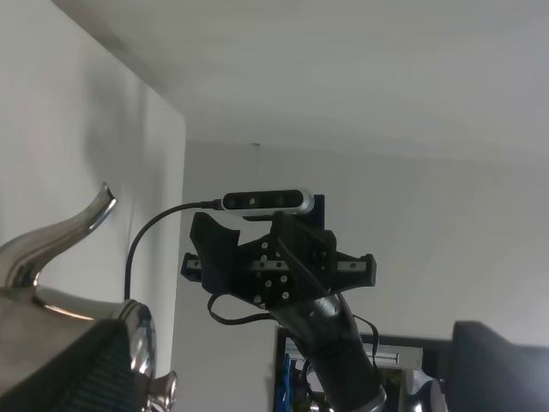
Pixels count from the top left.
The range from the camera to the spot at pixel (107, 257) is 529 mm.
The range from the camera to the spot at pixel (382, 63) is 502 mm.
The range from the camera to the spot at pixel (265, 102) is 639 mm.
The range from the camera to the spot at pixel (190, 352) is 840 mm.
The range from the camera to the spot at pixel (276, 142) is 834 mm.
